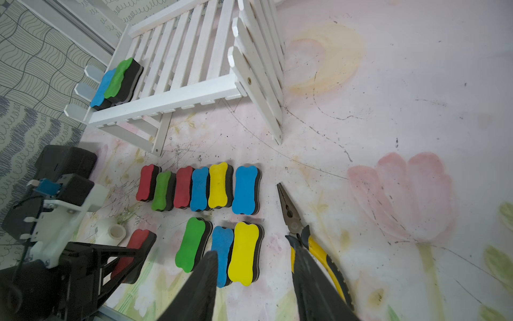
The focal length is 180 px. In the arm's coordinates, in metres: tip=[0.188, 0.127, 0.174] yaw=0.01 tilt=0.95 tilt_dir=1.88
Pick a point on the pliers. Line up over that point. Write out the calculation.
Pliers: at (300, 239)
Spot straight below the gripper: (303, 251)
Error right in the image ≈ -0.001 m
Error up in the image ≈ 0.014 m
Image right, in the arm's axes = (cos(yaw), sin(yaw)) = (cos(0.01), sin(0.01)) = (1.000, 0.010)
Image up, in the arm's axes = (-sin(yaw), cos(yaw)) = (-0.010, 1.000)
Move = error right * image right + error up * image up = -0.001 * (1.000, 0.010) + 0.014 * (-0.010, 1.000) = (-0.001, 0.014) m
Target = tip + move = (0.188, 0.127) + (-0.001, 0.014) = (0.187, 0.141) m
Distance to move = sqrt((-0.001)^2 + 0.014^2) = 0.014 m
Lined up already (within 0.02 m)? 0.014 < 0.02, so yes
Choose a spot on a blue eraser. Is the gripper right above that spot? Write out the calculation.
Blue eraser: at (221, 234)
Spot straight below the gripper: (303, 251)
Error right in the image ≈ -0.115 m
Error up in the image ≈ 0.020 m
Image right, in the arm's axes = (cos(yaw), sin(yaw)) = (cos(0.01), sin(0.01)) = (1.000, 0.010)
Image up, in the arm's axes = (-sin(yaw), cos(yaw)) = (-0.010, 1.000)
Move = error right * image right + error up * image up = -0.115 * (1.000, 0.010) + 0.020 * (-0.010, 1.000) = (-0.115, 0.019) m
Target = tip + move = (0.188, 0.127) + (-0.115, 0.019) = (0.073, 0.146) m
Distance to move = sqrt((-0.115)^2 + 0.019^2) = 0.117 m
Lined up (within 0.02 m)? 0.117 >= 0.02, so no
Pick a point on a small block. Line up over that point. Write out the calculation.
Small block: at (198, 229)
Spot straight below the gripper: (303, 251)
Error right in the image ≈ -0.159 m
Error up in the image ≈ 0.029 m
Image right, in the arm's axes = (cos(yaw), sin(yaw)) = (cos(0.01), sin(0.01)) = (1.000, 0.010)
Image up, in the arm's axes = (-sin(yaw), cos(yaw)) = (-0.010, 1.000)
Move = error right * image right + error up * image up = -0.159 * (1.000, 0.010) + 0.029 * (-0.010, 1.000) = (-0.159, 0.027) m
Target = tip + move = (0.188, 0.127) + (-0.159, 0.027) = (0.029, 0.154) m
Distance to move = sqrt((-0.159)^2 + 0.027^2) = 0.161 m
Lined up already (within 0.02 m)? 0.161 >= 0.02, so no
